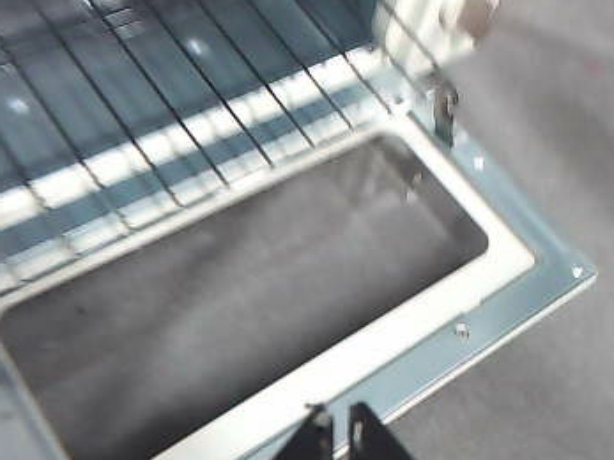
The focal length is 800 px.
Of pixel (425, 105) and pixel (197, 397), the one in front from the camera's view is pixel (197, 397).
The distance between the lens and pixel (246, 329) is 39 centimetres.
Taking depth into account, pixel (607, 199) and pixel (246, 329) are 24 centimetres apart.
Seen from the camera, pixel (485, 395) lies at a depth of 40 centimetres.
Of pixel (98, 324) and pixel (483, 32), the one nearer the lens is pixel (98, 324).
